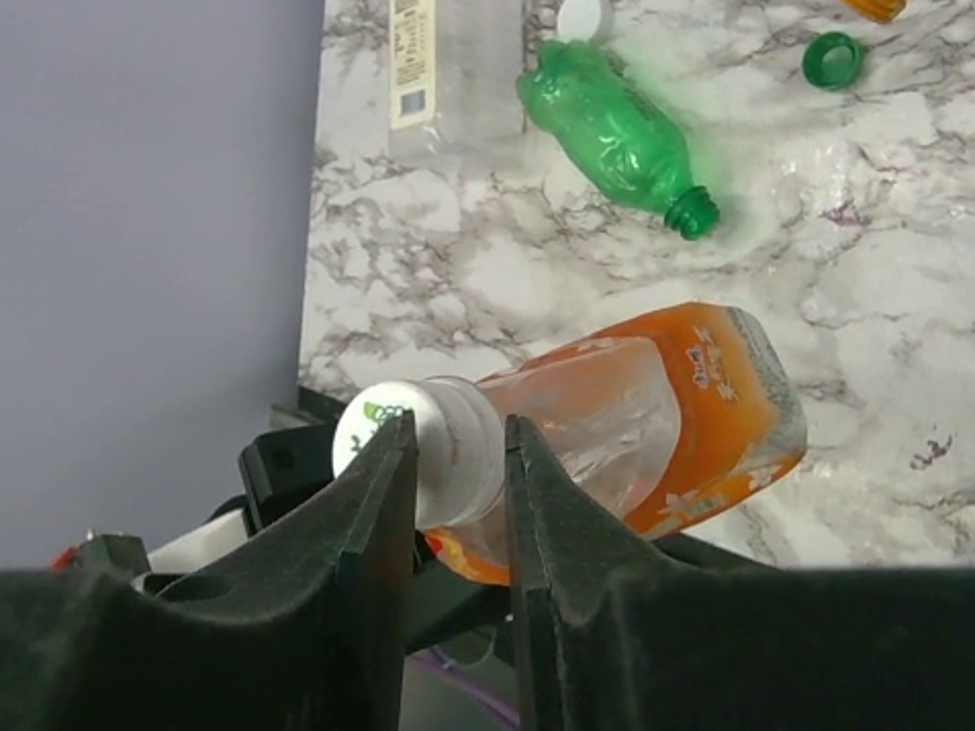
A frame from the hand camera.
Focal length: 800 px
1. True or false: from the camera, it is false that the green cap at (834,56) is left of the orange bottle at (657,421)?
true
2. If this photo were cropped to just its left half, would most of the green cap at (834,56) survive the crop?
no
3. To line up the gripper with the green bottle at (616,145), which way, right or left, should the green bottle at (616,145) be moved in the camera's view?
left
4. If the camera faces along -z, as in OpenGL, which would have the smaller z coordinate, the green bottle at (616,145) or the fitted white cap at (454,435)?
the green bottle
5. To list the fitted white cap at (454,435) ahead of the orange bottle at (657,421) when naming things across the image from one edge to the other, which edge, right or left, do you begin at?
left
6. Which way would a fan aimed from the fitted white cap at (454,435) at the green bottle at (616,145) push the air, right or left as seen by the camera?
right
